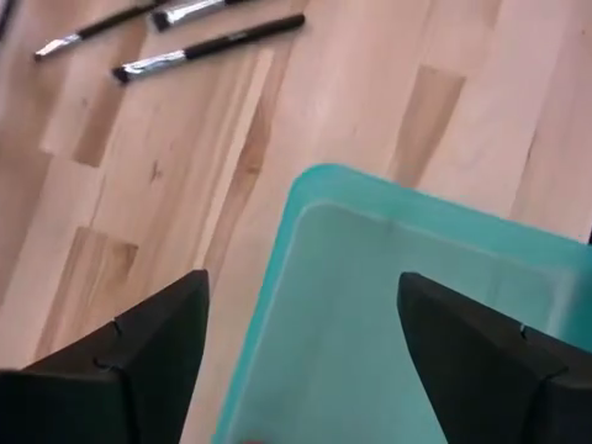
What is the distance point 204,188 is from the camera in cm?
26.0

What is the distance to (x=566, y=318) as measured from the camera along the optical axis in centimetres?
26.0

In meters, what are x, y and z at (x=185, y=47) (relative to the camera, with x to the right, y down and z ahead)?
(-0.075, -0.118, 0.266)

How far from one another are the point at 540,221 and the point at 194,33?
0.850ft

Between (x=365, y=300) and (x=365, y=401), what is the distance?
64 millimetres

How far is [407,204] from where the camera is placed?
0.264 m

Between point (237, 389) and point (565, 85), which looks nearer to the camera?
point (237, 389)

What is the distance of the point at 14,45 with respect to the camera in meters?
0.263

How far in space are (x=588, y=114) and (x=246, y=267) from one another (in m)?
0.243

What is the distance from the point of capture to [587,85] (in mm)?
273

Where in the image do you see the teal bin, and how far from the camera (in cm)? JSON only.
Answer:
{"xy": [355, 321], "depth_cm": 25.8}

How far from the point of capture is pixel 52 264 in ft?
0.832

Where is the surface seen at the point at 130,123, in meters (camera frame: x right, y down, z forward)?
(-0.112, -0.066, 0.262)

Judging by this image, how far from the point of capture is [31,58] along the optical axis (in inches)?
10.34

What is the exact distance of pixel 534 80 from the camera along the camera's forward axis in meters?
0.272

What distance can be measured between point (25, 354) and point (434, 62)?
333mm
